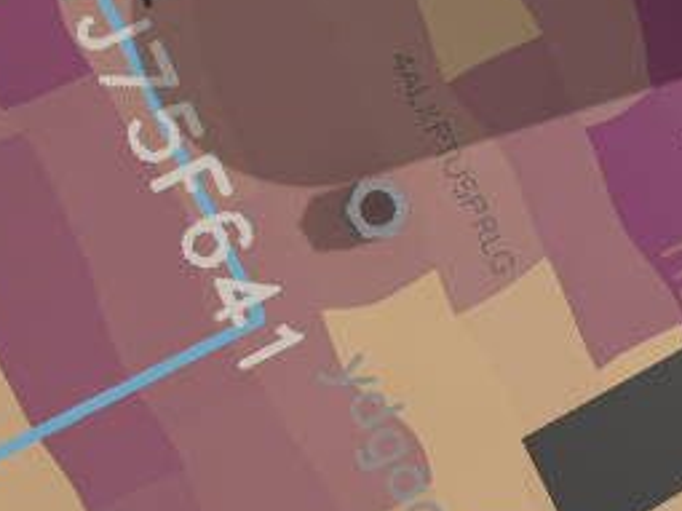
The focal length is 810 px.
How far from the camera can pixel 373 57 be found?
0.625 ft

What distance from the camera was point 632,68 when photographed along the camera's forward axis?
0.681 ft

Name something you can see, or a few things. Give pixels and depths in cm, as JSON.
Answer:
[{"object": "nut", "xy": [391, 210], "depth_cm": 18.7}]

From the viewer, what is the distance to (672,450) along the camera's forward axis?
209 millimetres

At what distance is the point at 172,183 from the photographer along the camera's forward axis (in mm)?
178

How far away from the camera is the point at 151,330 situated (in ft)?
0.58

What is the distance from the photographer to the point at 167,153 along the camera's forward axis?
178 millimetres

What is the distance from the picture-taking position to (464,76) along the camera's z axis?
7.73 inches
